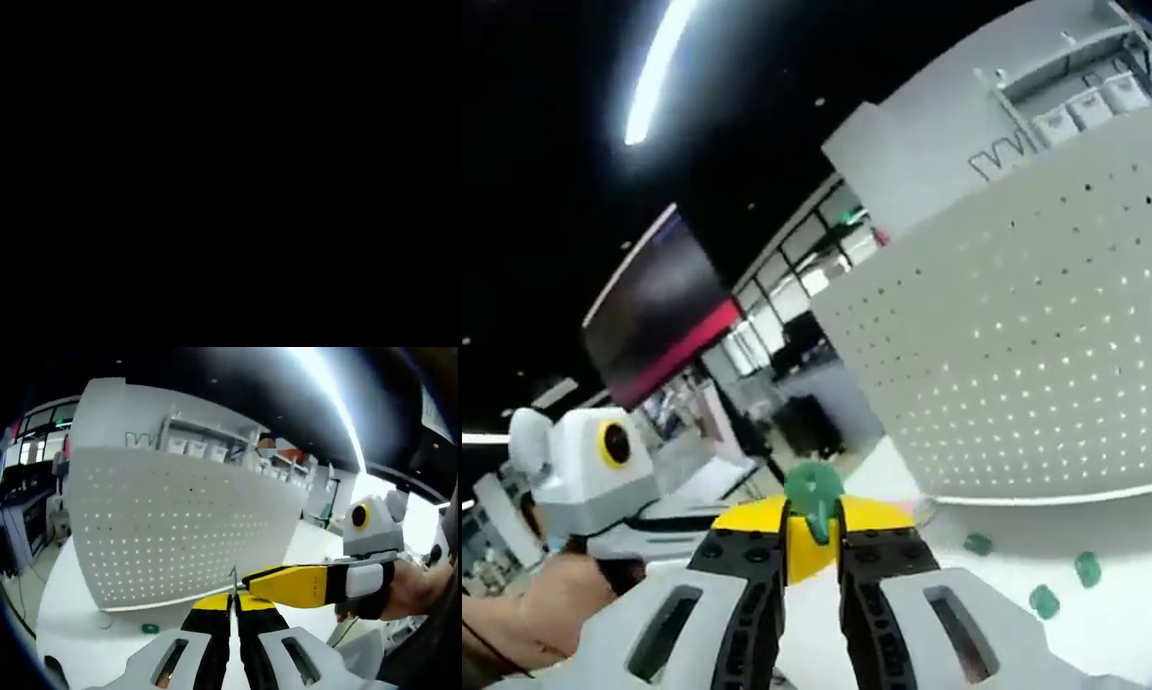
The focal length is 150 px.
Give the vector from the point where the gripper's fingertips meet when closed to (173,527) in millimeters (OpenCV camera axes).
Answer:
(-114, -41, 167)

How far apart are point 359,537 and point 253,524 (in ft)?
1.035

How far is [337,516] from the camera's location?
3.301 meters

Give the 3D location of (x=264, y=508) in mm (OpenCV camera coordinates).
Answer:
(96, -40, 432)

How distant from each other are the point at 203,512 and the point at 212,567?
164 millimetres

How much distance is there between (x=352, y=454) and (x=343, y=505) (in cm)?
169.3

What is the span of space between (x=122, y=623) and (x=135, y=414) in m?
2.881

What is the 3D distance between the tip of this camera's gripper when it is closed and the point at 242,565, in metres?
0.359

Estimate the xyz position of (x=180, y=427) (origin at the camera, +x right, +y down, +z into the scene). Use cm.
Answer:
(-82.1, -152.9, 199.1)

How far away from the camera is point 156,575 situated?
0.302 m

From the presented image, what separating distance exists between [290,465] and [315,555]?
10.473 ft

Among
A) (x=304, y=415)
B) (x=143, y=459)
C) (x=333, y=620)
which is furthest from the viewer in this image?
(x=304, y=415)

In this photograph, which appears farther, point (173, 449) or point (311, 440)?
point (311, 440)

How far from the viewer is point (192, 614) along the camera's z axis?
0.246 ft

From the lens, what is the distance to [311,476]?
443.3 centimetres

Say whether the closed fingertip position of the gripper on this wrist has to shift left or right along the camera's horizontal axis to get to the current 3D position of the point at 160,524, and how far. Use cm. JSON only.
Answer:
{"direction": "left", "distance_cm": 13.3}

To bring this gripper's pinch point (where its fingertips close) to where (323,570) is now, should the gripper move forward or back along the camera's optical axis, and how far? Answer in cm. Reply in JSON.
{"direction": "back", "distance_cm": 4.8}

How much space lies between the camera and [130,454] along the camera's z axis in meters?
0.192

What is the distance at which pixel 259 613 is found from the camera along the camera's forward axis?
73mm

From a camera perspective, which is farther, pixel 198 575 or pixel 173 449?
pixel 173 449

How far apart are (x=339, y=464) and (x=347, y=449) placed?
1.206 m

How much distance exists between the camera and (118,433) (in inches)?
65.95

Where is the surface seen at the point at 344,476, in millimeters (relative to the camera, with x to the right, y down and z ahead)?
(3847, -1564, 3934)

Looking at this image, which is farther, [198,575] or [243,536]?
[243,536]

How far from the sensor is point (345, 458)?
339.5cm

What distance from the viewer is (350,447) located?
2712 millimetres

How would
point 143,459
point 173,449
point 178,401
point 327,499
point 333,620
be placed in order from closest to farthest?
point 143,459 → point 333,620 → point 173,449 → point 178,401 → point 327,499
